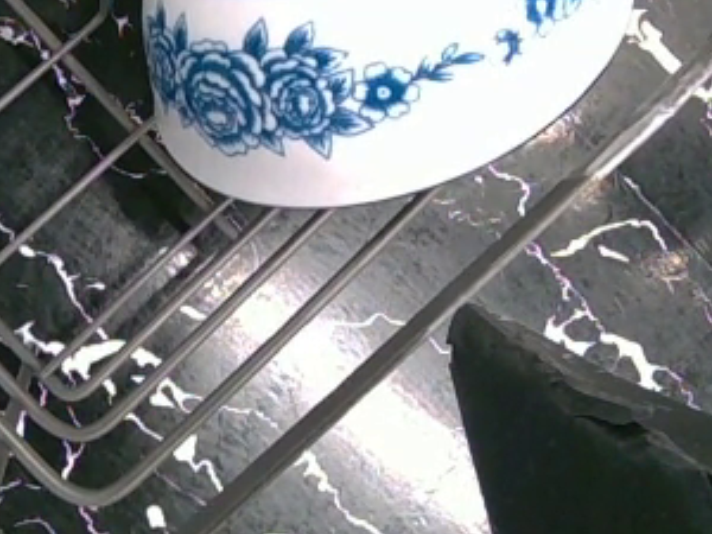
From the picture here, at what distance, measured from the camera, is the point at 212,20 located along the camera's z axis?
0.185 meters

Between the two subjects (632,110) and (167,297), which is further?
(632,110)

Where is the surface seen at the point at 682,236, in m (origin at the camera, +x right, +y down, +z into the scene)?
(0.106, -0.011, 0.326)

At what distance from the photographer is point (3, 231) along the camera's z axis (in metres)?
0.251

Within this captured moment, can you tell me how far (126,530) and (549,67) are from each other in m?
0.169

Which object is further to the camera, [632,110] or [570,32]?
[632,110]

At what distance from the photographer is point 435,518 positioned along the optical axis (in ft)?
0.957

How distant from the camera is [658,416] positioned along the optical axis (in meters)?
0.106

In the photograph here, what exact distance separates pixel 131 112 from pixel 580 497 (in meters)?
0.191

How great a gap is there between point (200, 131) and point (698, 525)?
141 millimetres

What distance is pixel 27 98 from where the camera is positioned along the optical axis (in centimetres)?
25.5

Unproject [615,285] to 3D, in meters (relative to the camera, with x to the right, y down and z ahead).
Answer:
(0.082, 0.006, 0.317)

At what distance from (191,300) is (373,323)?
0.057 metres

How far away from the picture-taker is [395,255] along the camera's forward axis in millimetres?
291

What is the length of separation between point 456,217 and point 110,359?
0.116m

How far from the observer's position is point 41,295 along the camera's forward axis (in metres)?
0.254

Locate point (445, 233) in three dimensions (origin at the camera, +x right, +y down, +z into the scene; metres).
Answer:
(0.027, -0.011, 0.297)

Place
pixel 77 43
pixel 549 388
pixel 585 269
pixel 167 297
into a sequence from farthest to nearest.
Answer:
pixel 585 269, pixel 167 297, pixel 77 43, pixel 549 388

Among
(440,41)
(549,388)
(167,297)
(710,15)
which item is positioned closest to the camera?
(549,388)

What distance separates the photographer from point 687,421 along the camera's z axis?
10.6 centimetres

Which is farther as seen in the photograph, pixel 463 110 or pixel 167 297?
pixel 167 297

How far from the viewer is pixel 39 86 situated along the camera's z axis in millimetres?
256
